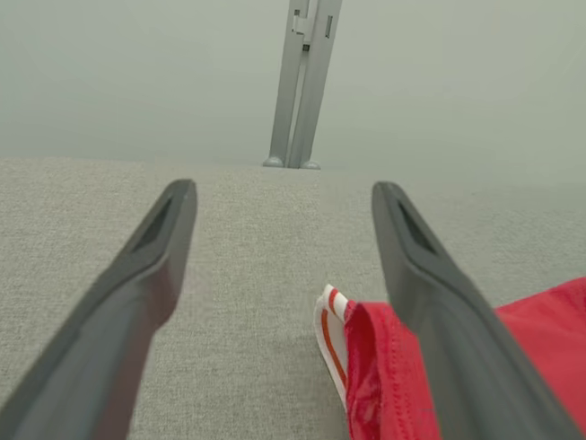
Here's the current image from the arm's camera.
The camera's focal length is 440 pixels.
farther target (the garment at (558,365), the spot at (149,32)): The spot at (149,32).
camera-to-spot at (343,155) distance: 833 millimeters.
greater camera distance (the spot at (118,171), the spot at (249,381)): The spot at (118,171).
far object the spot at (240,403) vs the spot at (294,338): The spot at (294,338).
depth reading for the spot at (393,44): 729 millimeters.
